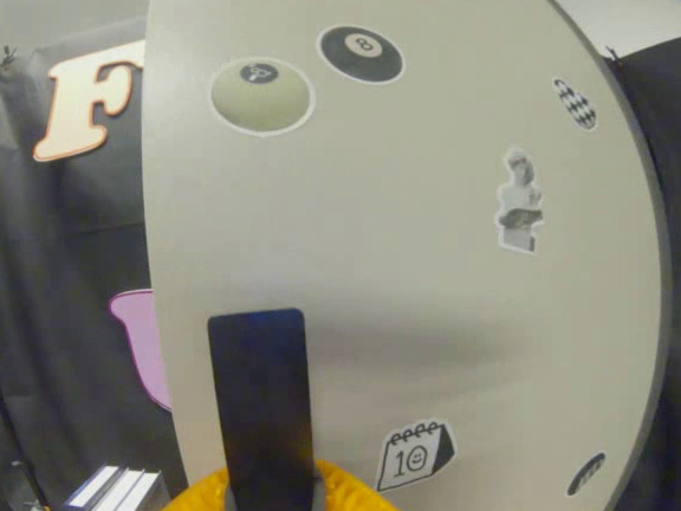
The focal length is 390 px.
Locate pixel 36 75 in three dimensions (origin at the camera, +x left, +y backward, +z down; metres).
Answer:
(0.600, -0.544, -0.488)

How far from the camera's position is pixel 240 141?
0.133 meters

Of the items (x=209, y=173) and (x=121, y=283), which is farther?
(x=121, y=283)

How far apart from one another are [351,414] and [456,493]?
0.082 meters

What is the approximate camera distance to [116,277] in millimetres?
572

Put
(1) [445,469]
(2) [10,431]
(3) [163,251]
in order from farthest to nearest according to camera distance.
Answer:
(2) [10,431] → (1) [445,469] → (3) [163,251]

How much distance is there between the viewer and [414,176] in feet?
0.500

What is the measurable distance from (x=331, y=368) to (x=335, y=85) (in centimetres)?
12.9

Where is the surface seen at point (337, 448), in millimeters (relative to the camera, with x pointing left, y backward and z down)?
(-1, -133, 85)

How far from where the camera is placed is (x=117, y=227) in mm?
569

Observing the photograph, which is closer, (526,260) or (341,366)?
(341,366)

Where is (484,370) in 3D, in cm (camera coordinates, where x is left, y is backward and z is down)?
(-6.4, -15.4, 5.4)

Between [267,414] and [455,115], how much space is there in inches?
6.34

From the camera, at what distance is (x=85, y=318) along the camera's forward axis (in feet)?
1.840

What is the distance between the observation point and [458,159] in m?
0.159

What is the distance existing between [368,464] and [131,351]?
574mm

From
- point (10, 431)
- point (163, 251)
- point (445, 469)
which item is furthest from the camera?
point (10, 431)

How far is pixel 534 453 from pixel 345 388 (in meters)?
0.123

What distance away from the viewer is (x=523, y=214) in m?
0.165

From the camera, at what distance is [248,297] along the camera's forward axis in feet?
0.422

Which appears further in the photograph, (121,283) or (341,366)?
(121,283)

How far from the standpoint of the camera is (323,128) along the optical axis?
5.64 inches

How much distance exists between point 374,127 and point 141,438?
2.280 feet
